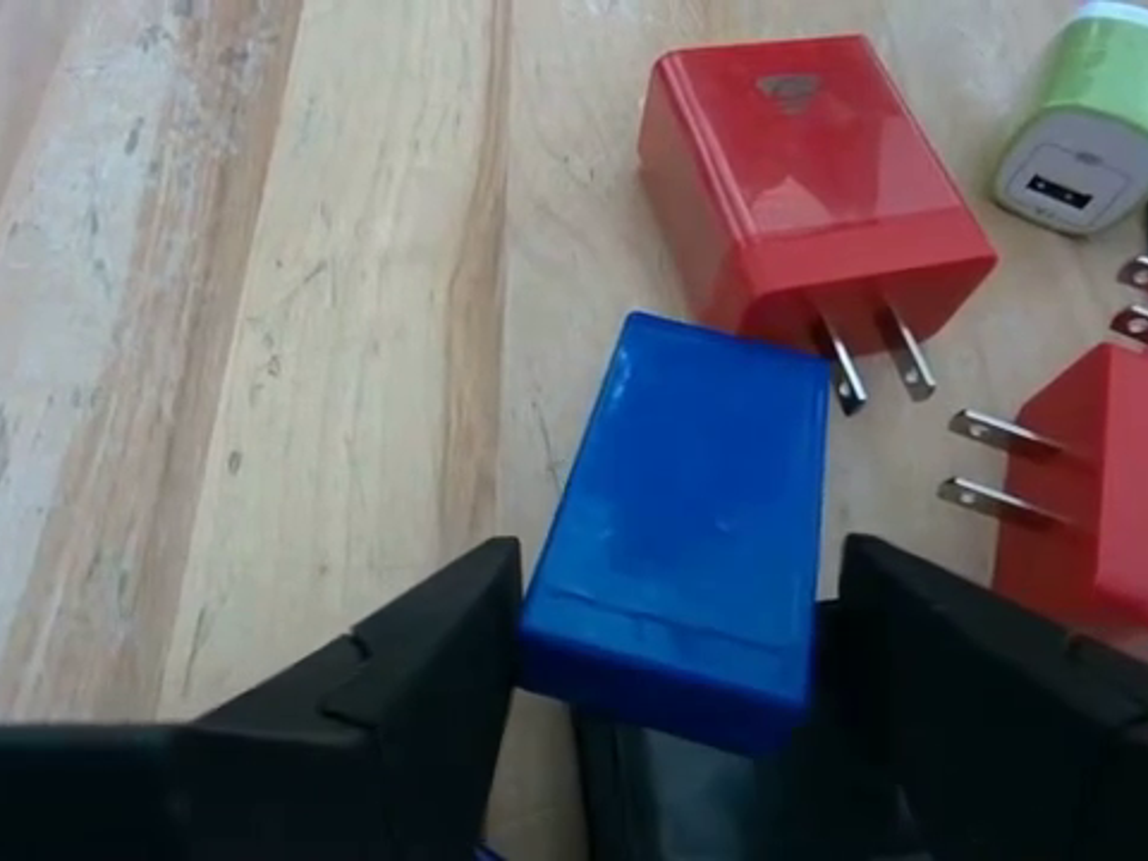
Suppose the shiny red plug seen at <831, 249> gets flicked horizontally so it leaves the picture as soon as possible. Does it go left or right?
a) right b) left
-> a)
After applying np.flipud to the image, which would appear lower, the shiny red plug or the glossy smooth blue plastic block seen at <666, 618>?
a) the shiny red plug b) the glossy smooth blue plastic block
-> a)
